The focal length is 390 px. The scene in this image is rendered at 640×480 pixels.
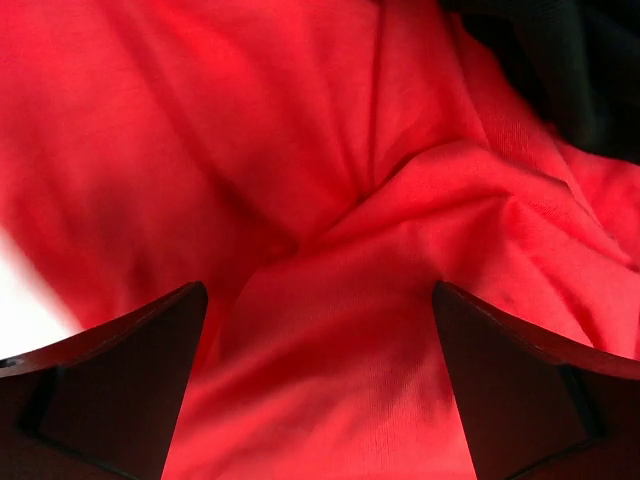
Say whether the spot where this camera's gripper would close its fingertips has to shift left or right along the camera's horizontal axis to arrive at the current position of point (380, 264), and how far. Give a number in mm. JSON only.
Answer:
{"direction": "right", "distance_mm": 23}

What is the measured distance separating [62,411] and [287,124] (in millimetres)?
104

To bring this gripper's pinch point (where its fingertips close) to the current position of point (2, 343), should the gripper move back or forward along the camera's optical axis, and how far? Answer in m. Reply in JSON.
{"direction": "forward", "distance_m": 0.020}

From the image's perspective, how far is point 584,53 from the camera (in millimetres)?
90

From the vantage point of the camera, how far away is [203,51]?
4.83 inches

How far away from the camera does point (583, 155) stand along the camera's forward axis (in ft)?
0.498

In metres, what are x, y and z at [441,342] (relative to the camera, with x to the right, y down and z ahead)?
(0.044, 0.036, 0.145)

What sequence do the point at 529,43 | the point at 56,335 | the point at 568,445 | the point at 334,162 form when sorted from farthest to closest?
the point at 56,335, the point at 334,162, the point at 529,43, the point at 568,445

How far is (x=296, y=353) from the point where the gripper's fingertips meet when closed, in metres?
0.025

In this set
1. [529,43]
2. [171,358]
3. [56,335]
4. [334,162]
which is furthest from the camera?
[56,335]

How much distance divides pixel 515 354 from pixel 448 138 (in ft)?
0.258

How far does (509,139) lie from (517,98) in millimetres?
13

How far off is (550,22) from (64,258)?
0.543 ft

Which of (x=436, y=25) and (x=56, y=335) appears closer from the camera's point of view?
(x=436, y=25)

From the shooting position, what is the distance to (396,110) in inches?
5.37

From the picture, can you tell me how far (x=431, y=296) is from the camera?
5.67 inches

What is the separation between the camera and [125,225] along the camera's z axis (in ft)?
0.462

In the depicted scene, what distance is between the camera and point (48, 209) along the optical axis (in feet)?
0.444

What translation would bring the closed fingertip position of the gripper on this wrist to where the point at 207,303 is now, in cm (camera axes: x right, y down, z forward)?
(-4.4, 0.6, 0.6)

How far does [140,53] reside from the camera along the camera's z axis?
0.396ft

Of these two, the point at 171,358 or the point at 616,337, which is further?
the point at 616,337

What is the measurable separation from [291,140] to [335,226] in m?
0.034

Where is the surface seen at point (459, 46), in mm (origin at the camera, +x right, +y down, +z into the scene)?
(45, -66, 128)

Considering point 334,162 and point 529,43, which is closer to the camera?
point 529,43

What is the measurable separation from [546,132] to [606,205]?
2.31 inches

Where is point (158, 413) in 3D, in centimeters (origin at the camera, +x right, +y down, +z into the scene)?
(-4.6, 4.7, 10.9)

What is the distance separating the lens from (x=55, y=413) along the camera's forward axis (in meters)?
0.068
